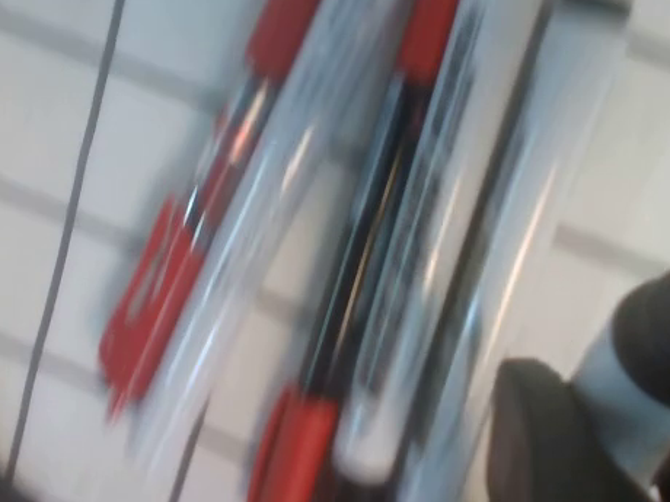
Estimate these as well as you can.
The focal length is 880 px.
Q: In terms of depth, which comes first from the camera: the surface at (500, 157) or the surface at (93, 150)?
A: surface at (500, 157)
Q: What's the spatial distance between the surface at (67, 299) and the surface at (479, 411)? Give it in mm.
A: 111
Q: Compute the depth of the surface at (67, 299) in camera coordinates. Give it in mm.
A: 231
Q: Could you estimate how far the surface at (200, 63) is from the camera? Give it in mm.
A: 208
